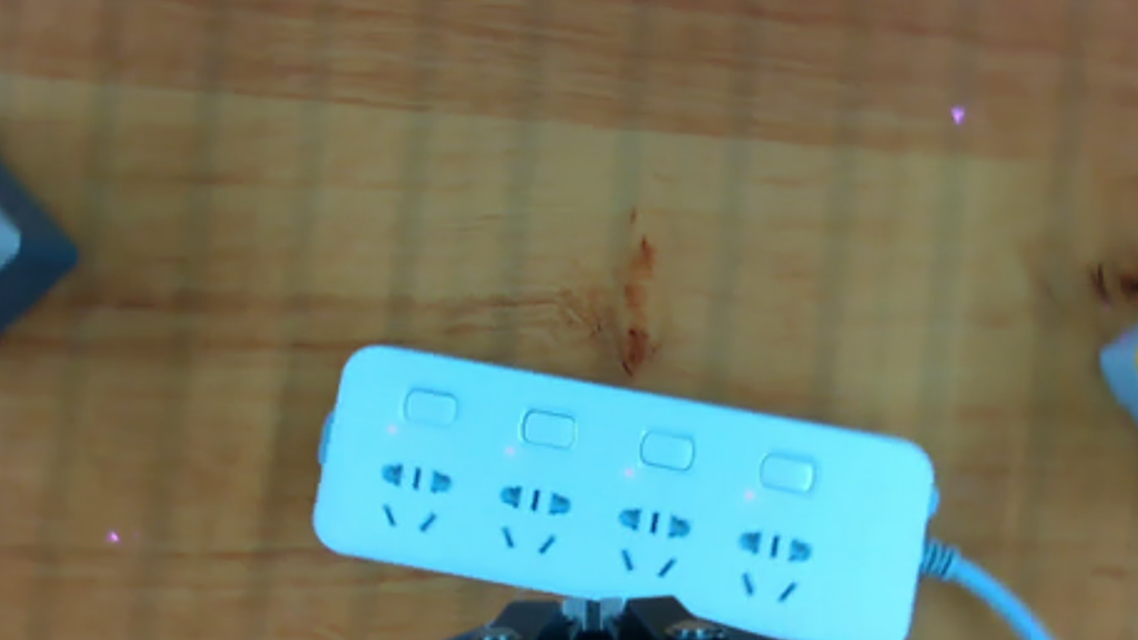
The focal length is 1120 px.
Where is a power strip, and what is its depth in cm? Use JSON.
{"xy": [529, 479], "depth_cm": 39.0}
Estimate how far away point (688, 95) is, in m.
0.422
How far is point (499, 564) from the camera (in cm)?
39.0
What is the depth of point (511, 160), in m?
0.424
